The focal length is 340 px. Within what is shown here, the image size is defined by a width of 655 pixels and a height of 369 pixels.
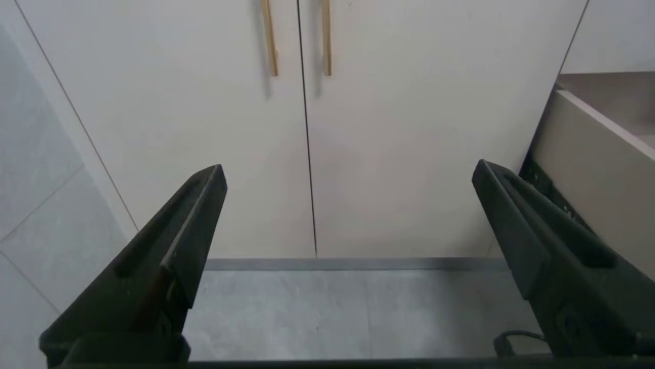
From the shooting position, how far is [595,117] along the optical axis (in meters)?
0.476

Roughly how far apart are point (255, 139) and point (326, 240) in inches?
11.26

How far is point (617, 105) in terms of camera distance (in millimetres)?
642

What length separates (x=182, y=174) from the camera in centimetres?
64.1

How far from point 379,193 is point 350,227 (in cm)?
10.8

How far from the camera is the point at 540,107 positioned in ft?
1.803

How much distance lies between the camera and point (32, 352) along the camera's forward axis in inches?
21.18

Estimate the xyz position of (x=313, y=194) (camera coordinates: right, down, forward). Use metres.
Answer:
(-0.030, 0.010, 0.671)

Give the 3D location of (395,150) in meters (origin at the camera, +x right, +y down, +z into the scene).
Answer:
(0.120, -0.070, 0.605)

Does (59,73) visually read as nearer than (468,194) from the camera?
Yes

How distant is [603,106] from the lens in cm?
63.8

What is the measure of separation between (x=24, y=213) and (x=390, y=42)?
2.039ft

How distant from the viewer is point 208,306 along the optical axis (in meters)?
0.811

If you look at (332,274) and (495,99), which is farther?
(332,274)

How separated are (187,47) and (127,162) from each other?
267mm

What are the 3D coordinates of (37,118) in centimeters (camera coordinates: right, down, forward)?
(-47.0, -11.4, 53.4)

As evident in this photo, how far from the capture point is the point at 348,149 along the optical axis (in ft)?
1.982

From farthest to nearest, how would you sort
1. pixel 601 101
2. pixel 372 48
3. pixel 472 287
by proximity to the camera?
pixel 472 287 > pixel 601 101 > pixel 372 48

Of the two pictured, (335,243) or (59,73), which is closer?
(59,73)

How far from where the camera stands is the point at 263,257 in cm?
79.4

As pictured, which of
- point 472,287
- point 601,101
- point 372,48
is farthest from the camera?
point 472,287

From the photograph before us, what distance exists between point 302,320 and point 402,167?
0.430 meters

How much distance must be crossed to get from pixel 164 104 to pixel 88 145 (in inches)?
7.21
